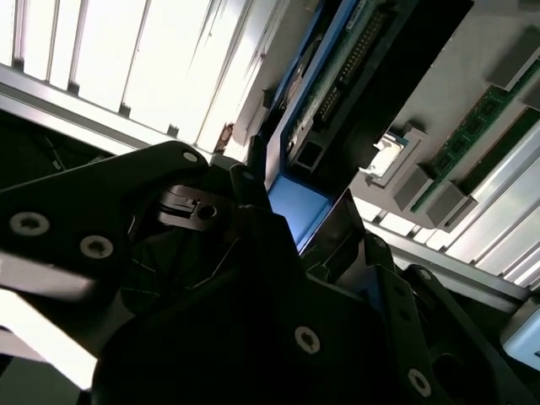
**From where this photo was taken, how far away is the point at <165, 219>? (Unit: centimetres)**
approximately 10.7 cm

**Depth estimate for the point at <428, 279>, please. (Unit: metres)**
approximately 0.115 m

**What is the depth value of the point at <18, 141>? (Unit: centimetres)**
approximately 115.8 cm

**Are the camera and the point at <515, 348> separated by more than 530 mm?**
no

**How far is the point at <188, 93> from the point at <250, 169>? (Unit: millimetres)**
approximately 159 mm

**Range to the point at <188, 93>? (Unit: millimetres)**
approximately 255 mm

